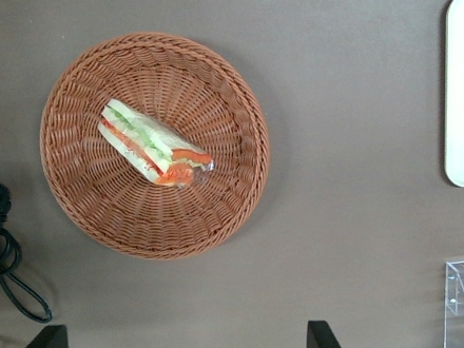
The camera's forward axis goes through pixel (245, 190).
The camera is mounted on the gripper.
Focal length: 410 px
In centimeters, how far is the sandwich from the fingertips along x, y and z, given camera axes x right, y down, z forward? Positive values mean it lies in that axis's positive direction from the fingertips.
[-9.3, -10.5, 30.8]
